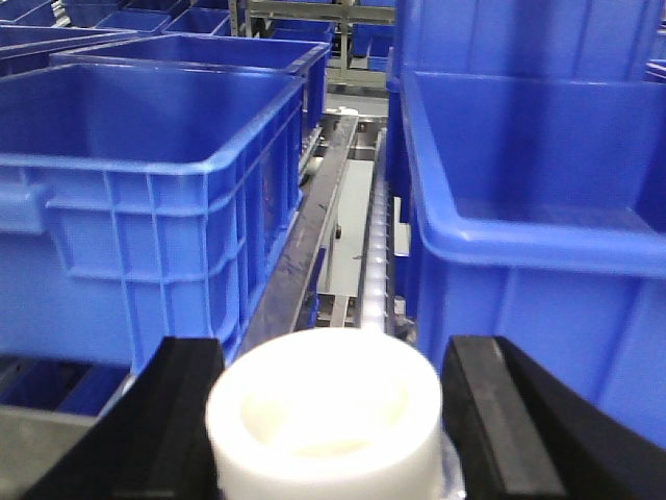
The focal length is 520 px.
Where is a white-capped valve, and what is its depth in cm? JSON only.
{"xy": [325, 422], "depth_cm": 9.7}
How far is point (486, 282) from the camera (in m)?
0.271
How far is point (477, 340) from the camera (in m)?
0.104
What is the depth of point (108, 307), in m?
0.363
